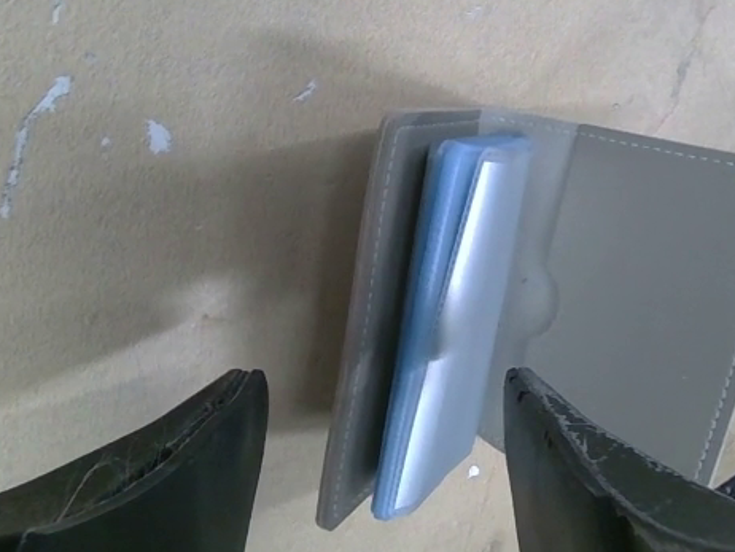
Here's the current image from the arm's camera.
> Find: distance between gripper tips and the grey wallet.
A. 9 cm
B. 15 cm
A
